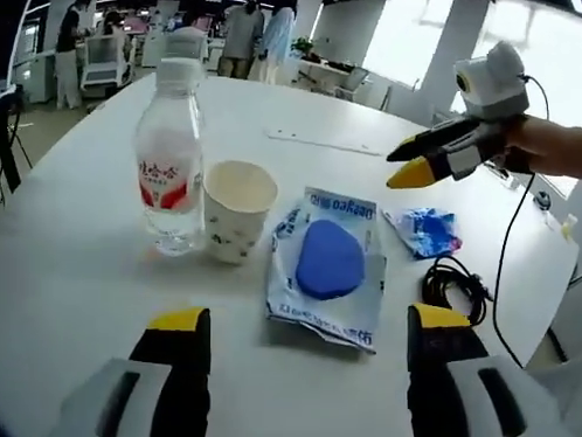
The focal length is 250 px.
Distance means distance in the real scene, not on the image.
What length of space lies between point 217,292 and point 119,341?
4.10 inches

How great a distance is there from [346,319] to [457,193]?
1.816 ft

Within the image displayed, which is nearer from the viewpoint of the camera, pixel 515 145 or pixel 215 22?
pixel 515 145

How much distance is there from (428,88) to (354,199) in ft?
11.229

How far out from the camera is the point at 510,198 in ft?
2.473

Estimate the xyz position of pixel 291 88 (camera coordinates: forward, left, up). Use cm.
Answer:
(96.0, 0.5, 56.1)

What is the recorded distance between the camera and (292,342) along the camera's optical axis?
191 millimetres

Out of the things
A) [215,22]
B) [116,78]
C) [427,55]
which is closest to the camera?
[116,78]

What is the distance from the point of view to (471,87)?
164mm

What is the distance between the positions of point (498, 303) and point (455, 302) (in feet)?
0.364

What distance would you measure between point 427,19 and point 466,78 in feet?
13.751

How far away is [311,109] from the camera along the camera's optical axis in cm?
75.5

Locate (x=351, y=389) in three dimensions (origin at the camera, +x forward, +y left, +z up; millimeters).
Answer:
(165, -46, -144)

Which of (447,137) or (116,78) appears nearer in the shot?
(447,137)

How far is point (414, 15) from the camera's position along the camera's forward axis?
2.659 meters

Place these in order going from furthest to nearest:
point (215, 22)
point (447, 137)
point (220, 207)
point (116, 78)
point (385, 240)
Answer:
point (215, 22) > point (116, 78) > point (385, 240) > point (447, 137) > point (220, 207)

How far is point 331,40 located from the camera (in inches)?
192.56

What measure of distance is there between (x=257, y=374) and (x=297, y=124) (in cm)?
56.9

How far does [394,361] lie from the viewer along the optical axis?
189 mm

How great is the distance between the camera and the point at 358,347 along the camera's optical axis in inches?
7.30

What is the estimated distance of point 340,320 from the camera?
0.688ft

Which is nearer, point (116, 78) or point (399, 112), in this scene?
point (116, 78)

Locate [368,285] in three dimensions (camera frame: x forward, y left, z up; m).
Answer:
(0.243, -0.080, -0.072)
